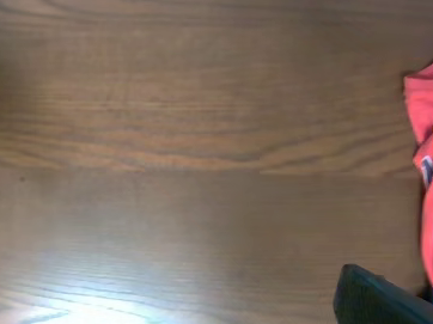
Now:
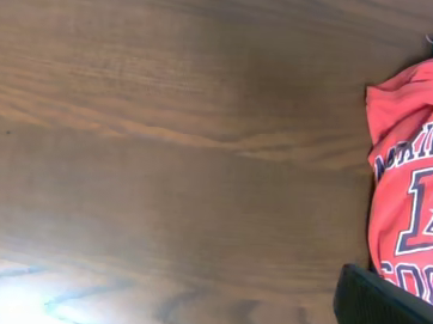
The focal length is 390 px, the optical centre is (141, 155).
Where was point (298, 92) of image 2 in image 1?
[322, 95]
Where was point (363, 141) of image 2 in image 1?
[405, 141]
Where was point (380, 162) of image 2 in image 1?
[429, 163]
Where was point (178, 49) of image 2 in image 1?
[183, 67]
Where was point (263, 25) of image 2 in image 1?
[274, 25]
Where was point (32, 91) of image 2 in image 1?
[41, 134]
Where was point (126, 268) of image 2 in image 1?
[154, 306]
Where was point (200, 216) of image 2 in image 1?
[226, 245]
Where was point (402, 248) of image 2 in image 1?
out of view
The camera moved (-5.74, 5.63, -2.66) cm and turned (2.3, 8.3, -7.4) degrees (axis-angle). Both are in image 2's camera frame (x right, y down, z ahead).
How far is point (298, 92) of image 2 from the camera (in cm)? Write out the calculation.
Same point in image 1: (322, 95)
Lens distortion: small
Without the rotation = (322, 95) rotated by (-2.3, -8.3, 7.4) degrees = (262, 133)
Disparity in y = 133 - 92 = 41 px
Pixels from centre = 133 - 155 = -22 px
Depth = (focal length * move down - pixels from centre * move ahead) / disparity = (390 * 5.63 - (-22) * (-2.66)) / 41 = (2195.7 - 58.52) / 41 = 2137.18 / 41 = 52.1 cm
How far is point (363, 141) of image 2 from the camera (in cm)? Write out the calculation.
Same point in image 1: (405, 141)
Lens distortion: small
Without the rotation = (405, 141) rotated by (-2.3, -8.3, 7.4) degrees = (329, 185)
Disparity in y = 185 - 141 = 44 px
Pixels from centre = 185 - 155 = 30 px
Depth = (focal length * move down - pixels from centre * move ahead) / disparity = (390 * 5.63 - 30 * (-2.66)) / 44 = (2195.7 - (-79.8)) / 44 = 2275.5 / 44 = 51.7 cm
